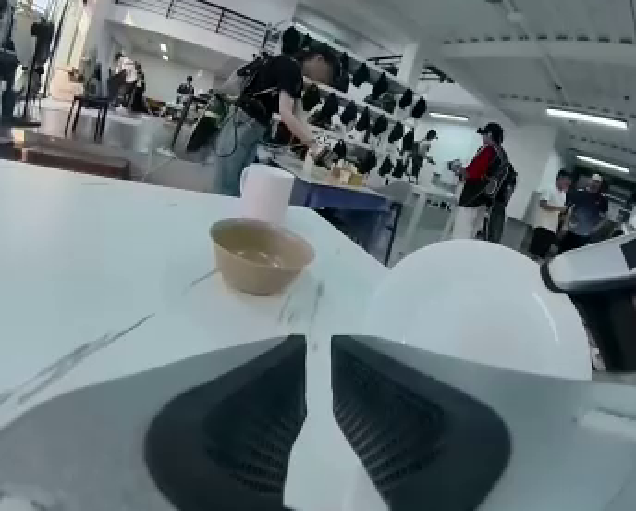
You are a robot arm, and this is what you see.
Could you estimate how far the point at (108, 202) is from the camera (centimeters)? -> 35.2 cm.
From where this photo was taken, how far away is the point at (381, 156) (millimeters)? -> 3105 mm.
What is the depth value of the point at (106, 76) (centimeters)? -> 208.1 cm.
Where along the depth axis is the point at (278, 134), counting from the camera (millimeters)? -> 2387 mm.
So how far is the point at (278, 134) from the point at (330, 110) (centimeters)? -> 58.9 cm.
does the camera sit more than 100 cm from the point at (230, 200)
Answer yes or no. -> No.
